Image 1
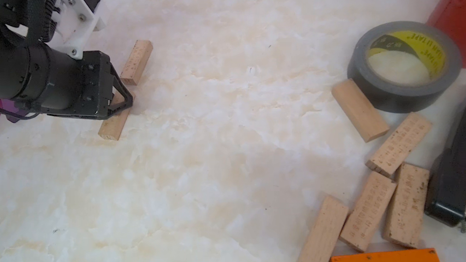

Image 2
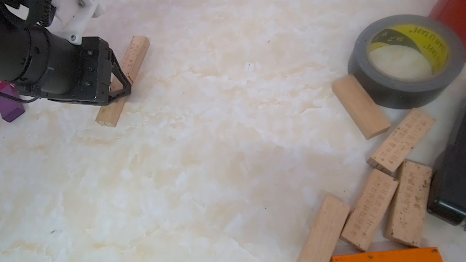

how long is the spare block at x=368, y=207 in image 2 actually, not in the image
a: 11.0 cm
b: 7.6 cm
b
